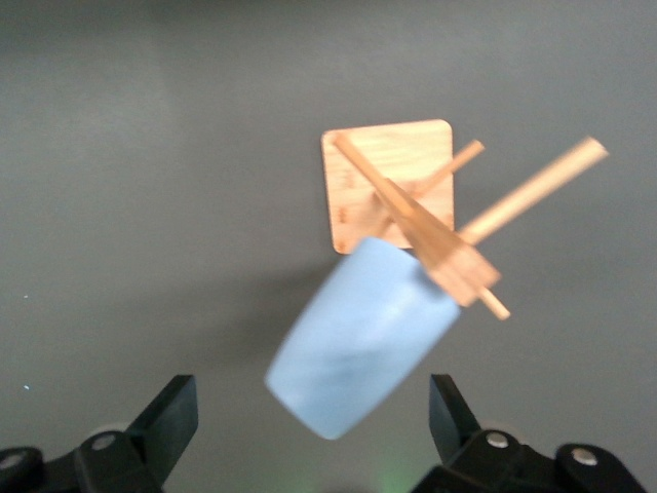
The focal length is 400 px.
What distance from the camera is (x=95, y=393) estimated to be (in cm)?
61.0

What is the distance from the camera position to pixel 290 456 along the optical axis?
2.079 ft

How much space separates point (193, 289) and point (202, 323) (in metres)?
0.05

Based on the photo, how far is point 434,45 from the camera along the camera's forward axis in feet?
1.57

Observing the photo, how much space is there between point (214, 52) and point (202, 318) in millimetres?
357

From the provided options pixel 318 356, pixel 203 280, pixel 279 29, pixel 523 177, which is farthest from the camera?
pixel 203 280

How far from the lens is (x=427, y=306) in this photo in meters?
0.22

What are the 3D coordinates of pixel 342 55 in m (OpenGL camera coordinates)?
(0.013, 0.235, -0.484)

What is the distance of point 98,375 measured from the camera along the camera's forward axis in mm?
601

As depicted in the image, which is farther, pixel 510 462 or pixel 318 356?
pixel 318 356

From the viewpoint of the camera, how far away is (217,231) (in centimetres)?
54.2

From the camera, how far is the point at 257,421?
61.9 cm

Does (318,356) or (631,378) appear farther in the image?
(631,378)

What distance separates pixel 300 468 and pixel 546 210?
1.780 feet

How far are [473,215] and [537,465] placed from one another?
18.28 inches

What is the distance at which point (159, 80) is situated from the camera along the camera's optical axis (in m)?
0.49

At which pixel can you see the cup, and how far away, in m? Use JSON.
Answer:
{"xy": [359, 343], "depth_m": 0.218}

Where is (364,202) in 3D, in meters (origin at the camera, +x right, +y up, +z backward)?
(0.044, 0.059, -0.519)
